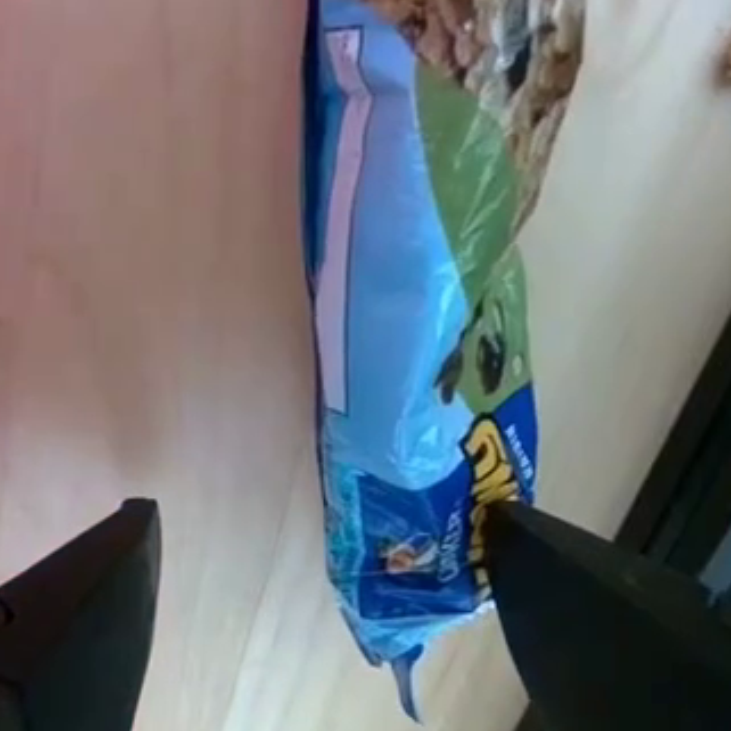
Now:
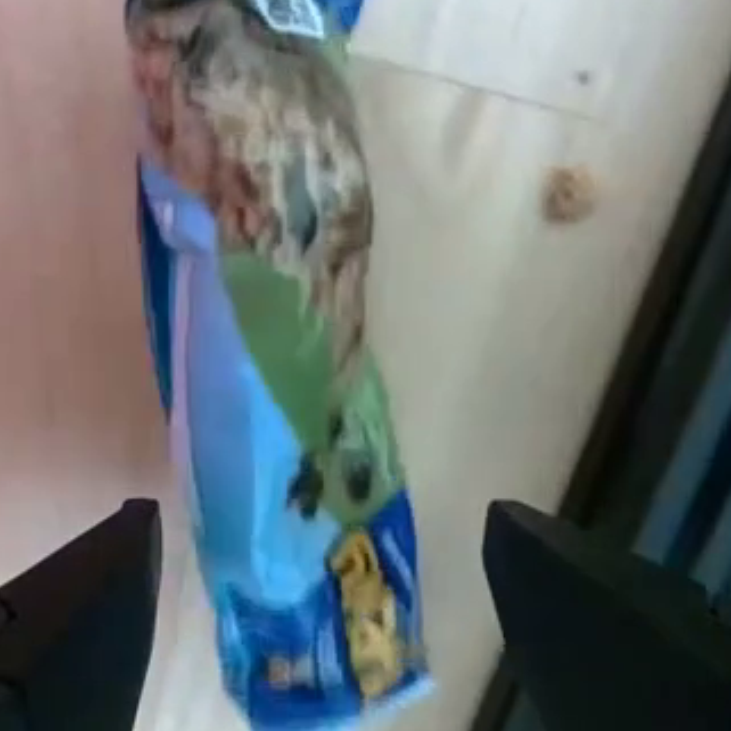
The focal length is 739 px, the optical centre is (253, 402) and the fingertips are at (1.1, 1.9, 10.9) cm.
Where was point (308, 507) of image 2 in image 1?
[447, 391]
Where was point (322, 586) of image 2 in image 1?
[456, 470]
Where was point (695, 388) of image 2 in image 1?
out of view
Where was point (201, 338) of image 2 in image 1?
[373, 192]
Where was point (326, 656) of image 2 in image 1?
[451, 543]
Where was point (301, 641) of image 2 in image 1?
[428, 526]
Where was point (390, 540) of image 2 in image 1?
[514, 436]
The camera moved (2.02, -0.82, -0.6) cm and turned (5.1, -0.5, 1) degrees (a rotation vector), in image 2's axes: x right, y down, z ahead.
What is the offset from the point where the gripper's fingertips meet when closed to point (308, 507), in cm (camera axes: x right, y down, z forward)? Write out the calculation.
Match in image 1: (447, 391)
Lens distortion: small
With the camera's turn undone = (447, 391) rotated by (-5.1, 0.5, -1) degrees = (455, 453)
Disparity in x = 455 - 308 = 147 px
Pixels from centre = 455 - 253 = 202 px
Depth = (focal length × move right - pixels from centre × move ahead) / disparity = (739 × 2.02 - 202 × (-0.6)) / 147 = (1492.78 - (-121.2)) / 147 = 1613.98 / 147 = 11.0 cm
Right of the camera = (x - centre x) × depth / focal length = (308 - 253) × 11.0 / 739 = 0.8 cm
Down from the camera = (y - centre y) × depth / focal length = (507 - 402) × 11.0 / 739 = 1.6 cm
From the fingertips = (right, down, depth) - fingertips = (0.8, 1.6, 11.0) - (1.1, 1.9, 10.9) = (-0.3, -0.3, 0.1) cm
Between the fingers? yes
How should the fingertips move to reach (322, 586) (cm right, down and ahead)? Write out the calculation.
Match in image 1: (456, 470)
Lens distortion: small
With the camera's turn undone = (456, 470) rotated by (-5.1, 0.5, -1) degrees = (467, 534)
Disparity in x = 467 - 322 = 145 px
Pixels from centre = 467 - 253 = 214 px
Depth = (focal length × move right - pixels from centre × move ahead) / disparity = (739 × 2.02 - 214 × (-0.6)) / 145 = (1492.78 - (-128.4)) / 145 = 1621.18 / 145 = 11.2 cm
Right of the camera = (x - centre x) × depth / focal length = (322 - 253) × 11.2 / 739 = 1.0 cm
Down from the camera = (y - centre y) × depth / focal length = (586 - 402) × 11.2 / 739 = 2.8 cm
From the fingertips = (right, down, depth) - fingertips = (1.0, 2.8, 11.2) - (1.1, 1.9, 10.9) = (-0.1, 0.9, 0.3) cm
Between the fingers? yes
